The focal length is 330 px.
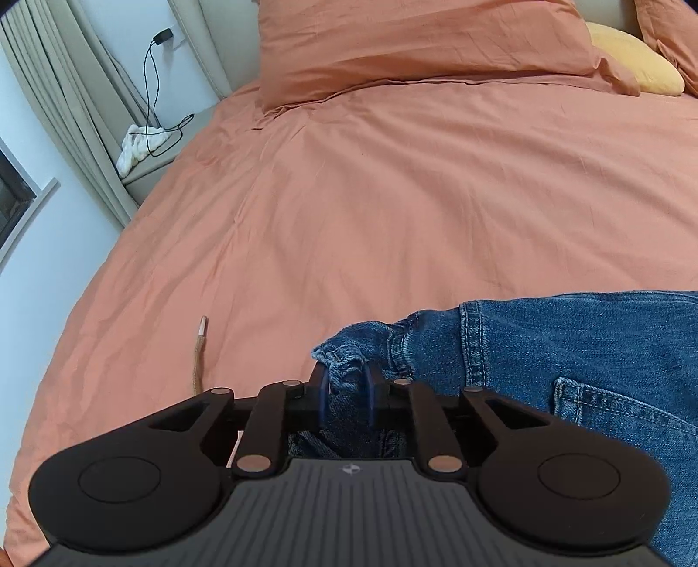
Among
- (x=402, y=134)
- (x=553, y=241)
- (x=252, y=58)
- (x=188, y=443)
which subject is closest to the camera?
(x=188, y=443)

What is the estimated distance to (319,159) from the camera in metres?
0.38

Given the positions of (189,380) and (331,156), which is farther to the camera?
(331,156)

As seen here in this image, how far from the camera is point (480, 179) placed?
0.892 ft

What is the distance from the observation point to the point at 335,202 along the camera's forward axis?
311 mm

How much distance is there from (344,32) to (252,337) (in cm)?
50.4

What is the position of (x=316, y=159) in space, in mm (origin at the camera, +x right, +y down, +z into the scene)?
(-41, -161, 377)

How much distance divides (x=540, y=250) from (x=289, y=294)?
7.84 inches

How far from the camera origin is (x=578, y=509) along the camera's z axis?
3.7 cm

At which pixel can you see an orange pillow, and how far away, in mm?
[428,44], 382 mm

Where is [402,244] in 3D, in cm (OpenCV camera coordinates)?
(4.3, -3.5, 25.3)

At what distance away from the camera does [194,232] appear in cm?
35.6

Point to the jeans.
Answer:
(567,349)

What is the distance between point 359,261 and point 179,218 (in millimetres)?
292

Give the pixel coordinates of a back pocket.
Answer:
[611, 401]

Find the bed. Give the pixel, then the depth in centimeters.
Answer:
[393,210], 28.1 centimeters

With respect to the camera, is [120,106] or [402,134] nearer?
[402,134]

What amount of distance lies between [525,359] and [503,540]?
0.327 ft

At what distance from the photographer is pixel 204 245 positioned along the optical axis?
33.0 centimetres

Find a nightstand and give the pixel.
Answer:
(148, 166)

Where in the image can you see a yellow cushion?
[633, 57]

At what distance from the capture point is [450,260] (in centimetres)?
23.0

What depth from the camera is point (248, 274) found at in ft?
0.93
